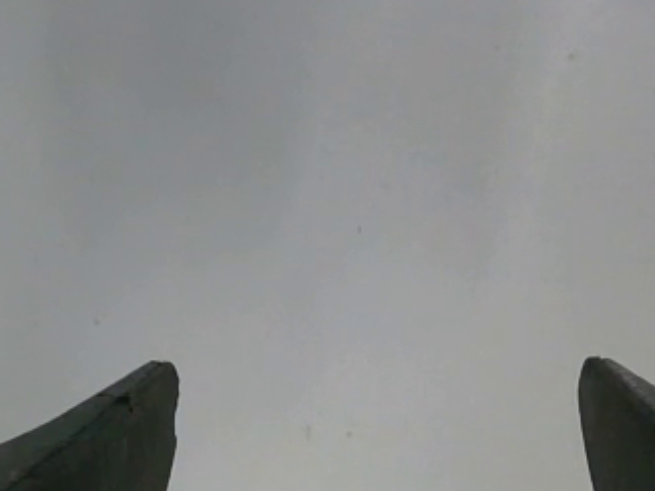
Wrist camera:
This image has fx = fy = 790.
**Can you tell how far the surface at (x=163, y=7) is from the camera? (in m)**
Approximately 0.251 meters.

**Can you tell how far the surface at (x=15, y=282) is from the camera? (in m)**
Approximately 0.269 meters.

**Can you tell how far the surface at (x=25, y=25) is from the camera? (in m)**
Approximately 0.250 meters.

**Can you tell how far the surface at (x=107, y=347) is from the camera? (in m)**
Approximately 0.277 meters.

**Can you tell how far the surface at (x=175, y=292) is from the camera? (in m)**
Approximately 0.273 meters.

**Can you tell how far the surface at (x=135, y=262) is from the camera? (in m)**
Approximately 0.270 meters.

